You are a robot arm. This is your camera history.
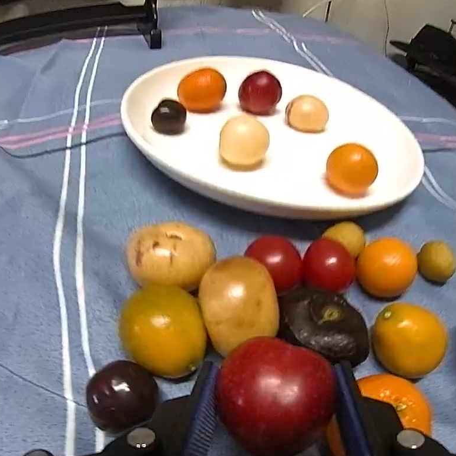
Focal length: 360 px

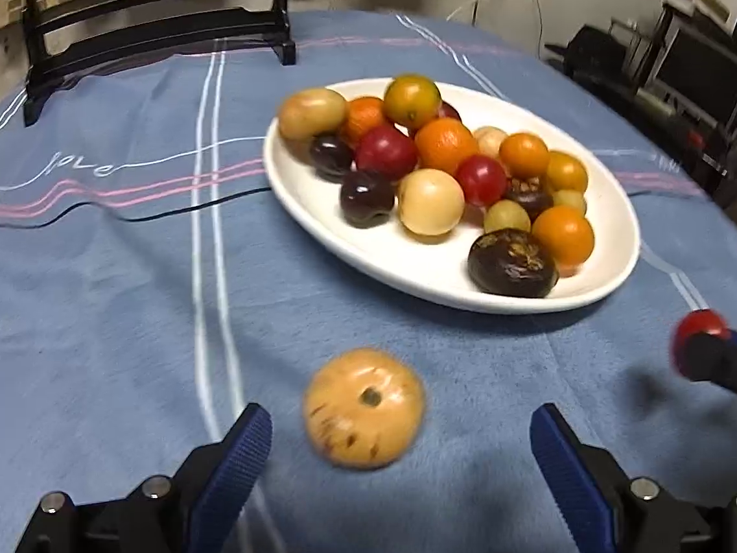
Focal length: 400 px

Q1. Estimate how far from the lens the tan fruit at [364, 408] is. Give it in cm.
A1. 13.1 centimetres

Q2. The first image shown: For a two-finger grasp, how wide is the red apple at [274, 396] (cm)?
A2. 3.7 centimetres

